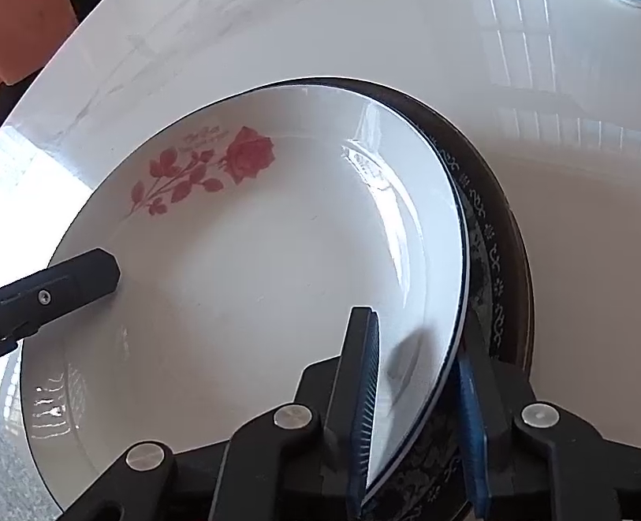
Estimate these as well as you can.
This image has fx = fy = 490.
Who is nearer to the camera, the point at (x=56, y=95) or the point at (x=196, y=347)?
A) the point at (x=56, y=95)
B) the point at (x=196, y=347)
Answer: B
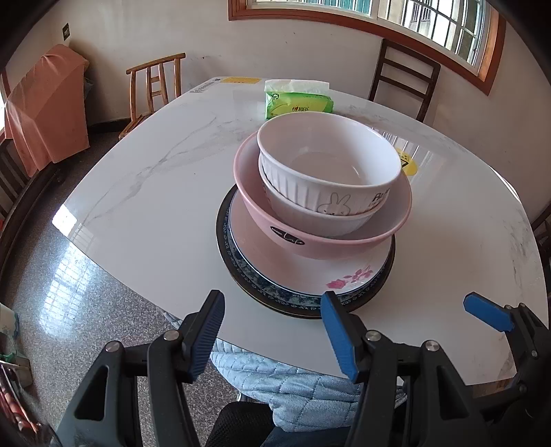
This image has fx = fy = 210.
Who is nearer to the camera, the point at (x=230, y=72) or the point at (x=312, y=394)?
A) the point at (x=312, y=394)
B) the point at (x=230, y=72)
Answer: A
